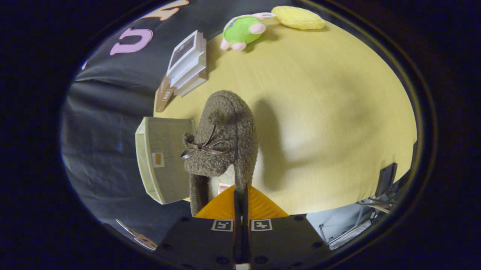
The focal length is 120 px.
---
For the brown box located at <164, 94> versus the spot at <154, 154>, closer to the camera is the spot at <154, 154>.
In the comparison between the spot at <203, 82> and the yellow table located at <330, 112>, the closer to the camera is the yellow table located at <330, 112>.
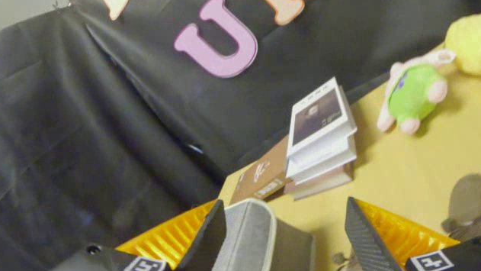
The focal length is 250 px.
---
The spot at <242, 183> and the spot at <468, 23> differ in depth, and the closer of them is the spot at <468, 23>.
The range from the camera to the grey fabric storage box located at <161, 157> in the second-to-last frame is 10.5 inches.
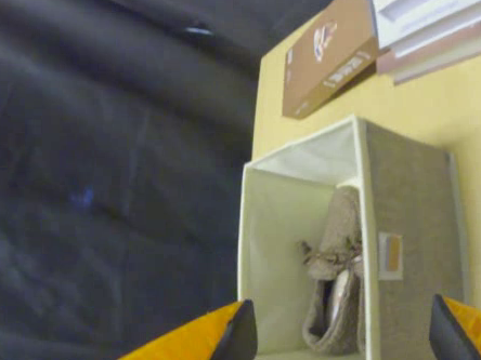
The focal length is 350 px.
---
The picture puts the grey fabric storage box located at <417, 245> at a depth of 10.5 inches.
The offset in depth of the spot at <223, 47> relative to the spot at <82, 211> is 10.2 inches.
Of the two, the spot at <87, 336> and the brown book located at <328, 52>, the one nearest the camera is the brown book located at <328, 52>.
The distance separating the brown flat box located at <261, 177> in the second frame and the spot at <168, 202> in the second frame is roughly 19.9 inches.
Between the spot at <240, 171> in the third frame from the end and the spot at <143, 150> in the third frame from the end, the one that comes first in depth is the spot at <240, 171> in the third frame from the end.
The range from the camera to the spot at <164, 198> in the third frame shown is 33.4 inches.
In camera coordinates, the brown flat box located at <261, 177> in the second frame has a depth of 26.5 inches.
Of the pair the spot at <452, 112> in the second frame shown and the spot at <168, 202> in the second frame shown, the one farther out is the spot at <168, 202> in the second frame shown.
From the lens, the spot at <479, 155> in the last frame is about 12.9 inches away.
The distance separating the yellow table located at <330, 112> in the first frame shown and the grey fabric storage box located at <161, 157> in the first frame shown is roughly 16.2 inches.
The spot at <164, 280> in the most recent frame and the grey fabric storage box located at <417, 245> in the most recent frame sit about 25.6 inches from each other.
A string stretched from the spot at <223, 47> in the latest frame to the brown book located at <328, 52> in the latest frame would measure 22.8 inches.
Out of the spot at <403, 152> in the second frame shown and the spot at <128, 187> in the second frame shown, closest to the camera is the spot at <403, 152> in the second frame shown.
